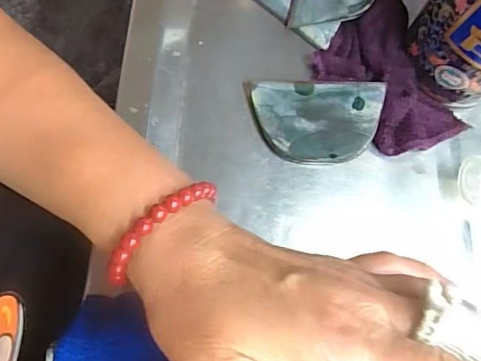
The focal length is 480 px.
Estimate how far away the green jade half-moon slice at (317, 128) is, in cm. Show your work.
Edge pixels: (249, 101), (384, 101)
Physical size ≈ 9.2 cm
Size in the image = 384 - 249 = 135 px
Distance from the camera = focal length × physical size / size in the image = 480 × 9.2 / 135 = 32.7 cm
